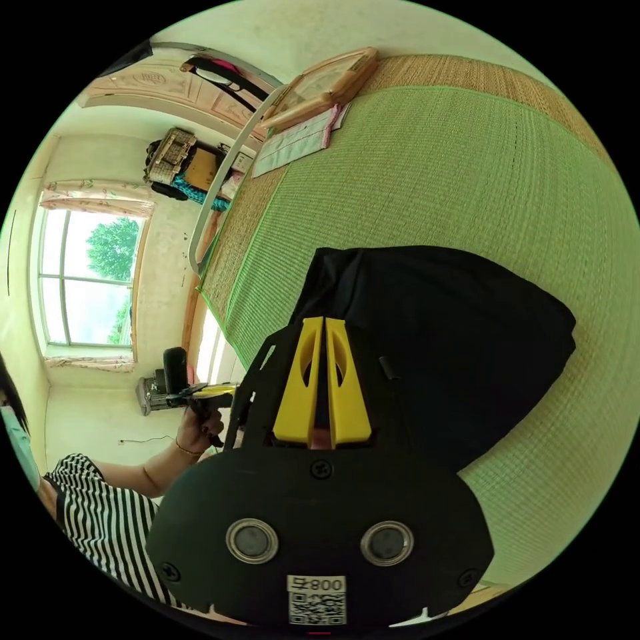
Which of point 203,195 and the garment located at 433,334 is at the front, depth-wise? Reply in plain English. The garment located at 433,334 is nearer.
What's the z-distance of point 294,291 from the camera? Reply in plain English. That's 15.9 inches.
